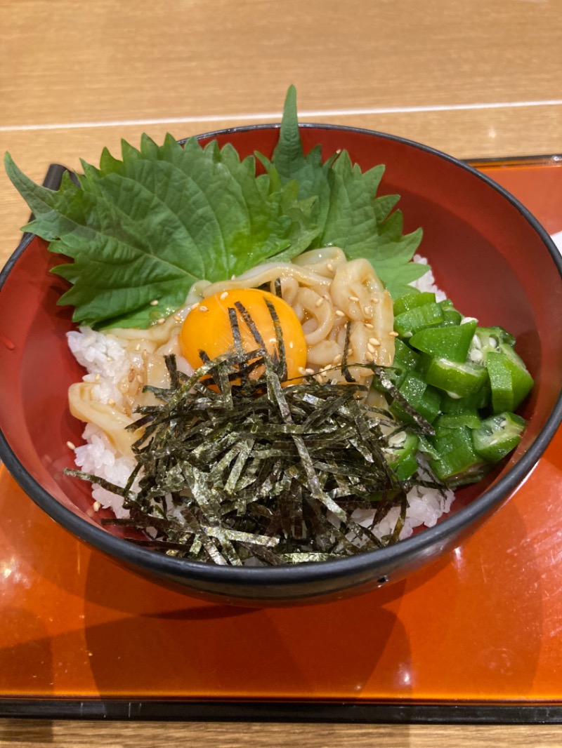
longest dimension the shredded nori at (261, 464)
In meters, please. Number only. 0.090
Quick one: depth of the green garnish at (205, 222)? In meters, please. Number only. 0.236
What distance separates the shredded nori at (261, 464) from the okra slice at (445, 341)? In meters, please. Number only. 0.060
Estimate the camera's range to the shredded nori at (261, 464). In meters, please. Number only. 0.188
